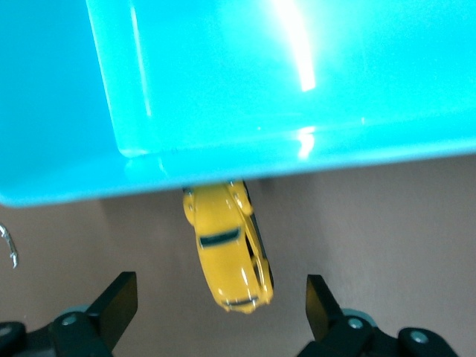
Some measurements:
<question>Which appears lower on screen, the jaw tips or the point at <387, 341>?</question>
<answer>In the image, the point at <387, 341> appears lower than the jaw tips.</answer>
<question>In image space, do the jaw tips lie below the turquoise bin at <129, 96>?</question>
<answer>Yes.</answer>
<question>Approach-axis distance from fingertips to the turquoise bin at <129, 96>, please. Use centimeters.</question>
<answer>6.1 cm ahead.</answer>
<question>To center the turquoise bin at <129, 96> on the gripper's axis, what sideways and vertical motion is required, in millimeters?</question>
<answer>The sideways and vertical offset from the gripper's axis to the turquoise bin at <129, 96> is 72 mm left and 121 mm up.</answer>
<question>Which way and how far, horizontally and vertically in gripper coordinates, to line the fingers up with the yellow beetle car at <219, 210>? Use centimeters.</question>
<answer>Move the gripper 0.5 cm left and 3.9 cm up.</answer>
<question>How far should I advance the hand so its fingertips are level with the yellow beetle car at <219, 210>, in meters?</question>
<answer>The yellow beetle car at <219, 210>: 0.041 m.</answer>
